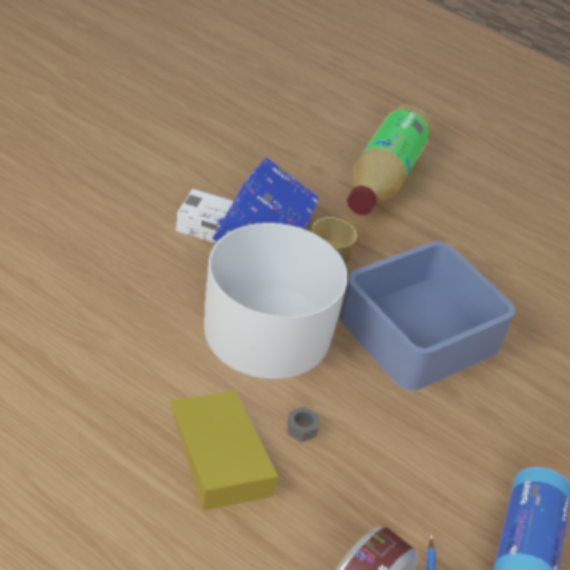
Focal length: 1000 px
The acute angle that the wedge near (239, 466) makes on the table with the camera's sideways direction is 72 degrees.
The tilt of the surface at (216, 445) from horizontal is 13 degrees.
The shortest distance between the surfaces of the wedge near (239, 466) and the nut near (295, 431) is 3.1 centimeters.
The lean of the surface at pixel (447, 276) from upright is 0 degrees.
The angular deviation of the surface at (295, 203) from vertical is 63 degrees.
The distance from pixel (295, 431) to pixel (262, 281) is 18.9 centimeters.
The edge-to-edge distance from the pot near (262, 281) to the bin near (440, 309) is 1.3 centimeters.
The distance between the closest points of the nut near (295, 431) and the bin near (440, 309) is 9.5 centimeters.
